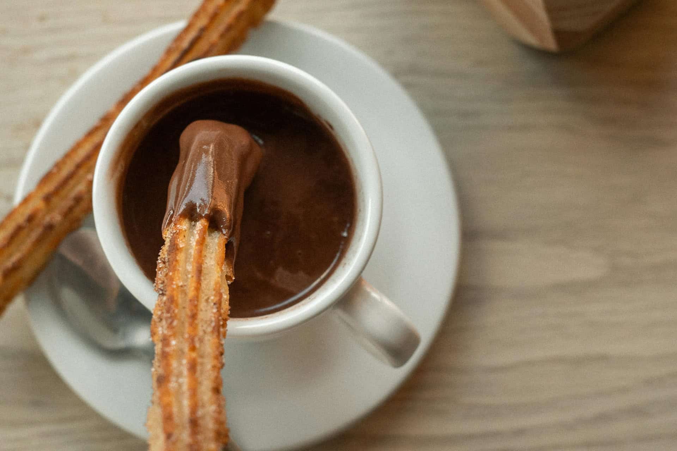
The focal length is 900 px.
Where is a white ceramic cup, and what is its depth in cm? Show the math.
Location: (342, 280)
Opposite edges: (136, 96), (418, 334)
Span in the image = √((418 - 136)² + (334 - 96)²) = 369 px
Physical span ≈ 10.9 cm
Depth = focal length · physical span / span in the image = 900 · 10.9 / 369 = 26.6 cm
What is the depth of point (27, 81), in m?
0.336
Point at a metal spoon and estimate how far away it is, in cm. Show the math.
Location: (98, 297)
Opposite edges: (61, 243), (147, 356)
Span in the image = √((147 - 61)² + (356 - 243)²) = 142 px
Physical span ≈ 4.8 cm
Depth = focal length · physical span / span in the image = 900 · 4.8 / 142 = 30.4 cm
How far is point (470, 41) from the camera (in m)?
0.347
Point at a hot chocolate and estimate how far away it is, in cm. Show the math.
Location: (273, 199)
Opposite edges: (143, 119), (342, 251)
Span in the image = √((342 - 143)² + (251 - 119)²) = 239 px
Physical span ≈ 7.4 cm
Depth = focal length · physical span / span in the image = 900 · 7.4 / 239 = 27.9 cm
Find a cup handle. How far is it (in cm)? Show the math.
Location: (378, 324)
Opposite edges: (348, 291), (409, 357)
Span in the image = √((409 - 348)² + (357 - 291)²) = 90 px
Physical span ≈ 2.7 cm
Depth = focal length · physical span / span in the image = 900 · 2.7 / 90 = 27.0 cm
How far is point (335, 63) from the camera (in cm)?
31.5
